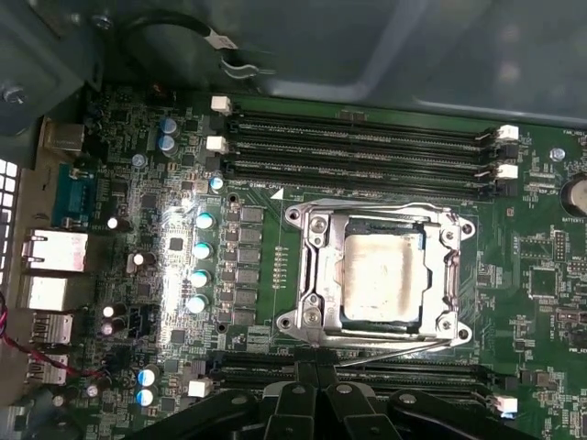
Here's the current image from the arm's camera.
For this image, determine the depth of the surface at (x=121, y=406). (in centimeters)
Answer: 17.9cm from the camera.
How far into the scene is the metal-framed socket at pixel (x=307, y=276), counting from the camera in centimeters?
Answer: I'd say 18.6cm.
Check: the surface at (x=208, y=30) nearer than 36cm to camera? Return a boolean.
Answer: true
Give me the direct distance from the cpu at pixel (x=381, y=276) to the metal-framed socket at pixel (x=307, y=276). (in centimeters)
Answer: The distance is about 3.7cm.
